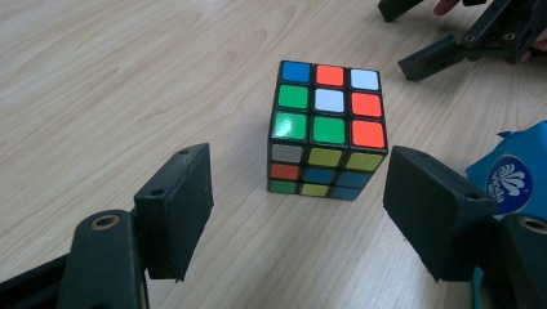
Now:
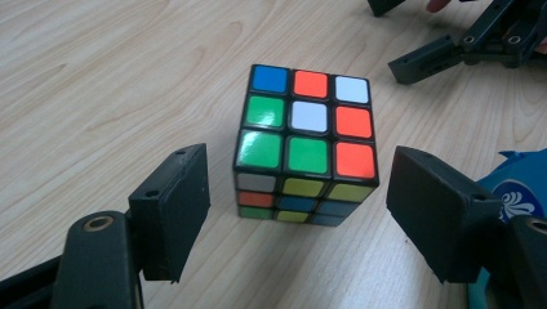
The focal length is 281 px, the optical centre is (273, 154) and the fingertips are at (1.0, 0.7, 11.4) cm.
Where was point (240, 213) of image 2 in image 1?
[270, 187]
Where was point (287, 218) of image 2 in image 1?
[309, 192]
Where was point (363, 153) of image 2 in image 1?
[374, 128]
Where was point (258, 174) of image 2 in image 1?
[289, 145]
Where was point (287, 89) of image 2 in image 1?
[310, 79]
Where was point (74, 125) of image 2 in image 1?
[127, 117]
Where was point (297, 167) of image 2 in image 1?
[320, 138]
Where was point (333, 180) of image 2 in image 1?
[350, 150]
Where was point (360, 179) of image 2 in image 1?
[372, 148]
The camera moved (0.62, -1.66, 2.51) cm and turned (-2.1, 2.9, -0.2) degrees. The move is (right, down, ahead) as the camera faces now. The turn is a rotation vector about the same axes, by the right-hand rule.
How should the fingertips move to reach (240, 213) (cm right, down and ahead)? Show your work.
Same point in image 1: (270, 187)
Lens distortion: small
With the camera's turn undone = (270, 187) rotated by (2.1, -2.9, 0.2) degrees = (256, 177)
Shift in y = 177 − 213 = -36 px
Pixels from centre = 177 − 154 = 23 px
Depth = (focal length × move down − pixels from centre × move ahead) ÷ shift = (281 × (-1.66) − 23 × 2.51) ÷ (-36) = (-466.46 − 57.73) ÷ (-36) = -524.19 ÷ (-36) = 14.6 cm
Right of the camera = (x − centre x) × depth ÷ focal length = (240 − 273) × 14.6 ÷ 281 = -1.7 cm
Down from the camera = (y − centre y) × depth ÷ focal length = (213 − 154) × 14.6 ÷ 281 = 3.1 cm
From the fingertips = (right, down, depth) − fingertips = (-1.7, 3.1, 14.6) − (1.0, 0.7, 11.4) = (-2.7, 2.4, 3.2) cm
Between the fingers? no
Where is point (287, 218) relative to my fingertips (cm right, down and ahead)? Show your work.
Same point in image 1: (309, 192)
Lens distortion: small
With the camera's turn undone = (309, 192) rotated by (2.1, -2.9, 0.2) degrees = (294, 181)
Shift in y = 181 − 218 = -37 px
Pixels from centre = 181 − 154 = 27 px
Depth = (focal length × move down − pixels from centre × move ahead) ÷ shift = (281 × (-1.66) − 27 × 2.51) ÷ (-37) = (-466.46 − 67.77) ÷ (-37) = -534.23 ÷ (-37) = 14.4 cm
Right of the camera = (x − centre x) × depth ÷ focal length = (287 − 273) × 14.4 ÷ 281 = 0.7 cm
Down from the camera = (y − centre y) × depth ÷ focal length = (218 − 154) × 14.4 ÷ 281 = 3.3 cm
From the fingertips = (right, down, depth) − fingertips = (0.7, 3.3, 14.4) − (1.0, 0.7, 11.4) = (-0.3, 2.6, 3.0) cm
Between the fingers? no
